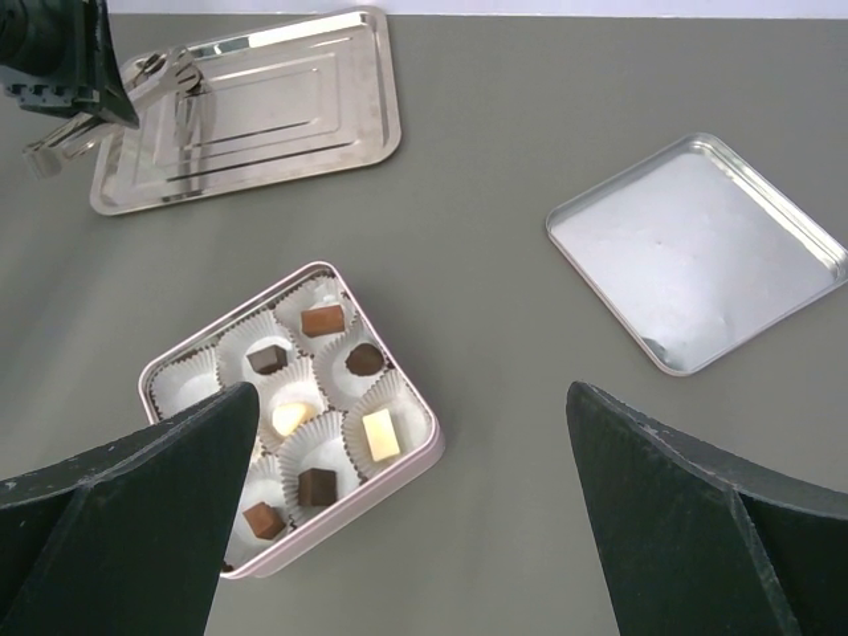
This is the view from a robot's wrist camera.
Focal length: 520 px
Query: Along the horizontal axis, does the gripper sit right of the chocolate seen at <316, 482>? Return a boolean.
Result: True
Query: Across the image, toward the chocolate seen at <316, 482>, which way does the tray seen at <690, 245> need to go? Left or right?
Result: Left.
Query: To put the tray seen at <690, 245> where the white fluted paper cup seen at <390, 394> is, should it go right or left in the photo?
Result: Left.
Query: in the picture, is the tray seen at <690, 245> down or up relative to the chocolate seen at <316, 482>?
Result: Up.
